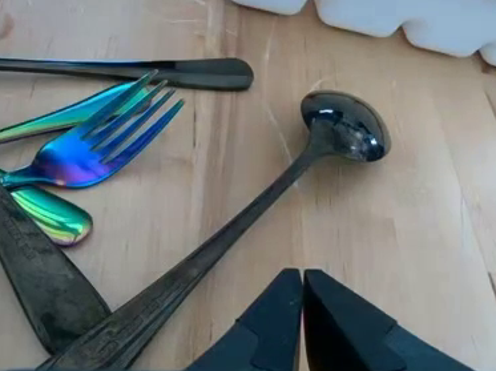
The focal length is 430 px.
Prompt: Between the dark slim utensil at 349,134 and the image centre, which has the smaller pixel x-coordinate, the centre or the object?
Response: The centre

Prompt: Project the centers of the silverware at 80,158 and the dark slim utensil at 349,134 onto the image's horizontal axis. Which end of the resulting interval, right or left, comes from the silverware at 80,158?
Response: Left

